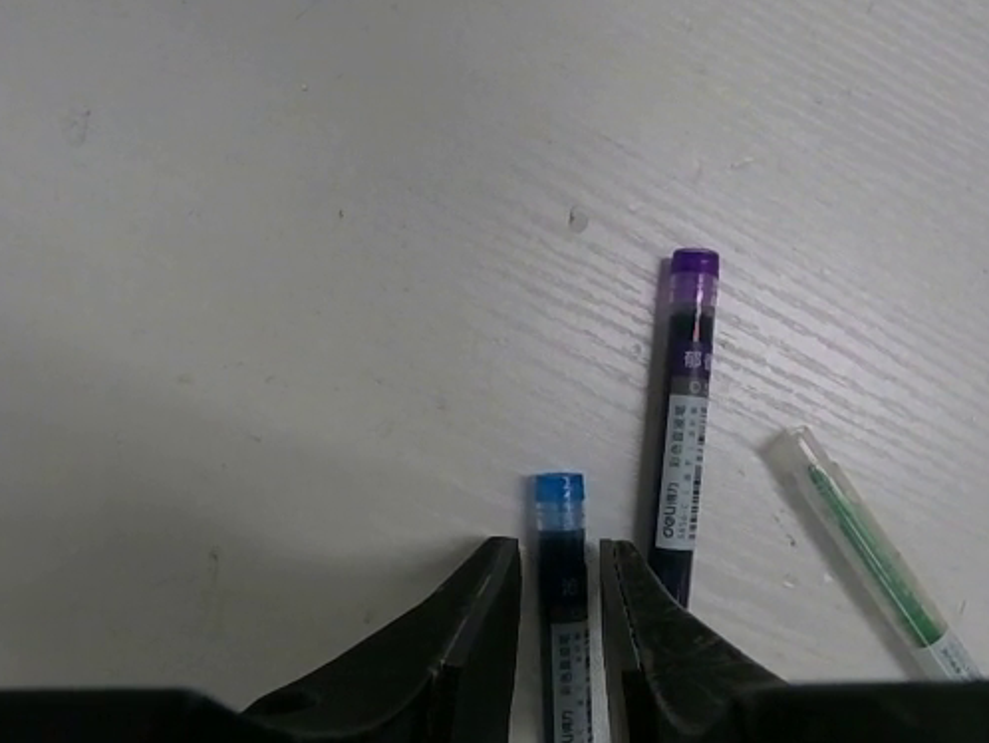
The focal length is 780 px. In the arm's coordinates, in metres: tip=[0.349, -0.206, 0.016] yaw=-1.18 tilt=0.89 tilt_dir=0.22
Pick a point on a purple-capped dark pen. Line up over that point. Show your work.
Purple-capped dark pen: at (684, 430)
Going straight down, the gripper lands at: (556, 552)
Gap right in the image ≈ 0.025 m
Gap up in the image ≈ 0.023 m
Image right, in the arm's axes = (cos(yaw), sin(yaw)) = (cos(-1.18), sin(-1.18)) = (0.381, -0.925)
Image up, in the arm's axes = (-sin(yaw), cos(yaw)) = (0.925, 0.381)
Move = gap right · image right + gap up · image up = 0.025 · (0.381, -0.925) + 0.023 · (0.925, 0.381) = (0.031, -0.014) m
Goal = tip + move = (0.349, -0.206) + (0.031, -0.014) = (0.380, -0.220) m
Length of the move = √(0.031² + (-0.014)²) = 0.034 m
Lined up to begin with (within 0.02 m)? 0.034 ≥ 0.02, so no
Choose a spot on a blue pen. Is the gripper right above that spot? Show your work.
Blue pen: at (561, 646)
Going straight down, the gripper lands at: (556, 552)
Gap right in the image ≈ 0.001 m
Gap up in the image ≈ -0.019 m
Image right, in the arm's axes = (cos(yaw), sin(yaw)) = (cos(-1.18), sin(-1.18)) = (0.381, -0.925)
Image up, in the arm's axes = (-sin(yaw), cos(yaw)) = (0.925, 0.381)
Move = gap right · image right + gap up · image up = 0.001 · (0.381, -0.925) + (-0.019) · (0.925, 0.381) = (-0.017, -0.008) m
Goal = tip + move = (0.349, -0.206) + (-0.017, -0.008) = (0.332, -0.214) m
Length of the move = √((-0.017)² + (-0.008)²) = 0.019 m
Lined up (within 0.02 m)? 0.019 < 0.02, so yes
